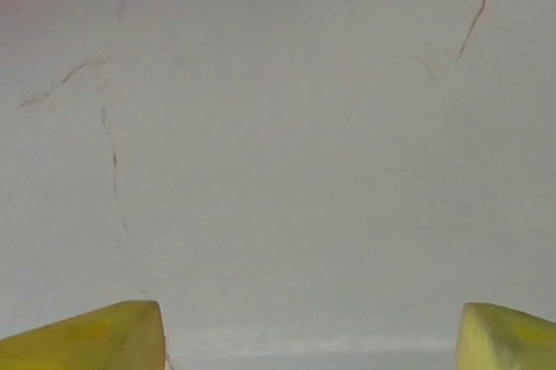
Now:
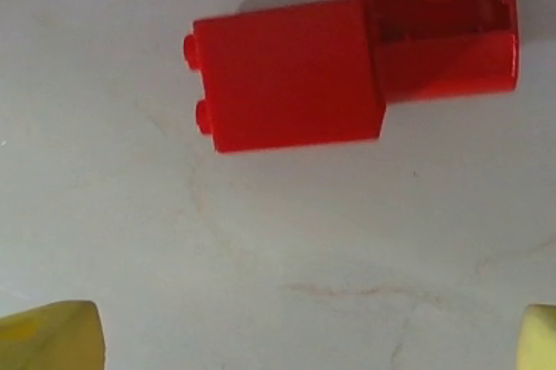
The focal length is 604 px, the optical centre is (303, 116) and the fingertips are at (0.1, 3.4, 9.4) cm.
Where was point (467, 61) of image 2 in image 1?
out of view
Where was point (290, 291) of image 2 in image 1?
[22, 109]
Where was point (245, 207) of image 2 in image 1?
out of view
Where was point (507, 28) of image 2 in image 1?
out of view
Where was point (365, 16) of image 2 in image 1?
out of view
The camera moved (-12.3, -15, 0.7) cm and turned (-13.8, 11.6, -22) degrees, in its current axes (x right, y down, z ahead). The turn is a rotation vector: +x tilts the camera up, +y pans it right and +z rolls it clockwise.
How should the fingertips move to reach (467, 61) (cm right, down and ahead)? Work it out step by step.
Match in image 1: out of view, so can't triangulate
Depth by eye ≈ 13.4 cm
Right of the camera = (x - centre x) × depth / focal length = (467 - 303) × 13.4 / 604 = 3.6 cm
Down from the camera = (y - centre y) × depth / focal length = (61 - 116) × 13.4 / 604 = -1.2 cm
From the fingertips = (right, down, depth) - fingertips = (3.6, -1.2, 13.4) - (0.1, 3.4, 9.4) = (3.5, -4.6, 4.0) cm
Between the fingers? no
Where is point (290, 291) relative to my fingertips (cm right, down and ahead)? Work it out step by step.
Match in image 1: (22, 109)
Lens distortion: small
Corrected for the turn = (22, 109) rotated by (13.8, -11.6, 22) degrees = (-106, -201)
Parallax in y = -201 - 291 = -492 px
Pixels from centre = -201 - 116 = -317 px
Depth = (focal length × move down - pixels from centre × move ahead) / parallax = (604 × (-15) - (-317) × 0.7) / (-492) = (-9060 - (-221.9)) / (-492) = -8838.1 / (-492) = 18.0 cm
Right of the camera = (x - centre x) × depth / focal length = (290 - 303) × 18.0 / 604 = -0.4 cm
Down from the camera = (y - centre y) × depth / focal length = (291 - 116) × 18.0 / 604 = 5.2 cm
From the fingertips = (right, down, depth) - fingertips = (-0.4, 5.2, 18.0) - (0.1, 3.4, 9.4) = (-0.5, 1.8, 8.6) cm
Between the fingers? no
